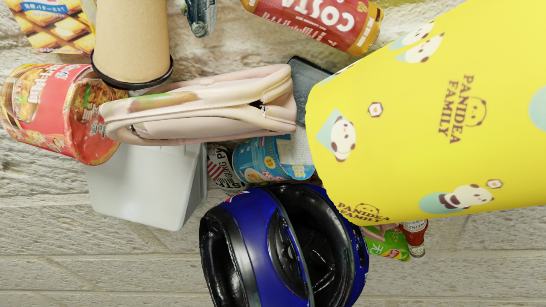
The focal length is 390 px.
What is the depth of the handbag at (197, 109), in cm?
43.6
